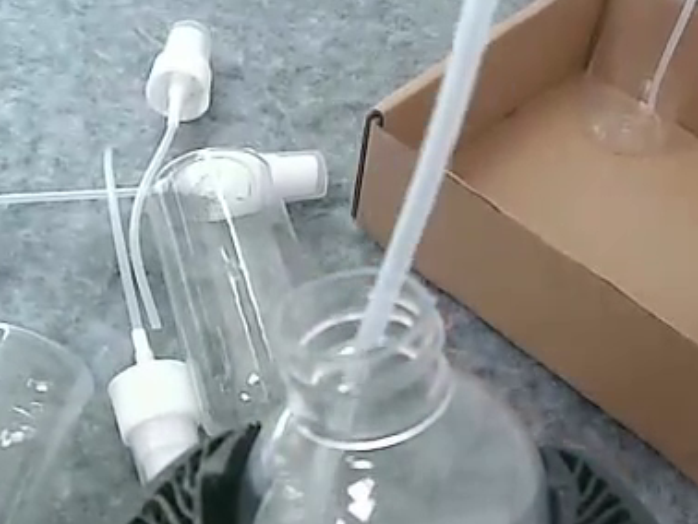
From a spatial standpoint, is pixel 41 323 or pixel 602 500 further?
pixel 41 323

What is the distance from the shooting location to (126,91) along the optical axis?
34.0 cm

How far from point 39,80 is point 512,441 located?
0.29m

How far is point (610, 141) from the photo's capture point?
0.35 m

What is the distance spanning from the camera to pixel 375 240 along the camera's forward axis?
30.2 cm

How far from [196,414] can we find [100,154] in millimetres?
129

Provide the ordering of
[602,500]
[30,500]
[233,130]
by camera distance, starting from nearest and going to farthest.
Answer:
1. [602,500]
2. [30,500]
3. [233,130]

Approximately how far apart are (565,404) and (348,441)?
0.556 ft

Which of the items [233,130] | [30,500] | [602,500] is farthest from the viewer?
[233,130]

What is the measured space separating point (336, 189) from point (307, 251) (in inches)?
1.21

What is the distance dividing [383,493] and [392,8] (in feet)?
1.05

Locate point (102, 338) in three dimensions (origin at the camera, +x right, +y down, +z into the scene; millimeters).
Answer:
(-77, 24, 266)

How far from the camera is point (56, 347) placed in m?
0.26

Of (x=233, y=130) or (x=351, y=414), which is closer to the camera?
(x=351, y=414)

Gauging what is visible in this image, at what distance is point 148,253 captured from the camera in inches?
11.11

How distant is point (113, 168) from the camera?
31.3 cm

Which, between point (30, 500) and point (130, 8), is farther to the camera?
point (130, 8)

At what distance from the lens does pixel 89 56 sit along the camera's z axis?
35.2 cm

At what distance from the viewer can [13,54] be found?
13.77 inches

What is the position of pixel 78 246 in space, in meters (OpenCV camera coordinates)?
(-0.093, -0.005, 0.293)

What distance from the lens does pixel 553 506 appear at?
0.361 ft

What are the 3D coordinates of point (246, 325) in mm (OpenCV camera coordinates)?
(-32, 20, 262)
